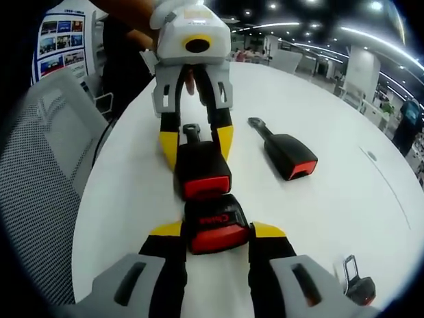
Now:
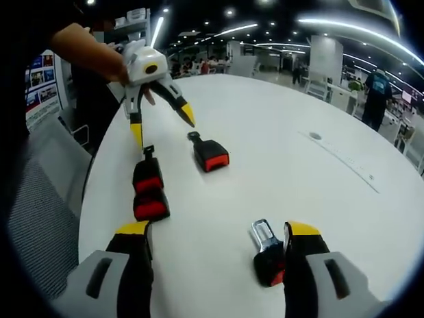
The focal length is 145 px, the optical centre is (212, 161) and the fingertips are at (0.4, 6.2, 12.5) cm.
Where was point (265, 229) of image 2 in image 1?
[352, 265]
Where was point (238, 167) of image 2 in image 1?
[319, 178]
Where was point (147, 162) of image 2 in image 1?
[199, 149]
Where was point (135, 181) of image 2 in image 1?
[181, 175]
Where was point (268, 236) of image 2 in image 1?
[355, 273]
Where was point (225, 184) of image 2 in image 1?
[309, 198]
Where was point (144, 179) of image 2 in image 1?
[200, 177]
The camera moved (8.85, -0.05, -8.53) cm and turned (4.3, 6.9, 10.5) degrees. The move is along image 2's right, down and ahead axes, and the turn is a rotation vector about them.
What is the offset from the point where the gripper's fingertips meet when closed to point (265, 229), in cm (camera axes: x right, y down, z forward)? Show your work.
In image 1: (352, 265)
Lens distortion: too large to triangulate
Estimated depth ≈ 16.5 cm
Right of the camera ≈ 6.9 cm
Down from the camera ≈ 8.9 cm
Offset = (right, down, depth) − fingertips = (6.9, 8.9, 16.5) − (0.4, 6.2, 12.5) = (6.5, 2.7, 4.0) cm
Would the fingertips close on that exact spot? no
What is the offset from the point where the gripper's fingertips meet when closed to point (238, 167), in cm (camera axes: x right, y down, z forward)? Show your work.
In image 1: (319, 178)
Lens distortion: too large to triangulate
Estimated depth ≈ 27.0 cm
Right of the camera = (x − centre x) × depth / focal length = (238 − 212) × 27.0 / 145 = 4.8 cm
Down from the camera = (y − centre y) × depth / focal length = (167 − 161) × 27.0 / 145 = 1.1 cm
Offset = (right, down, depth) − fingertips = (4.8, 1.1, 27.0) − (0.4, 6.2, 12.5) = (4.4, -5.1, 14.5) cm
Would the fingertips close on that exact spot? no
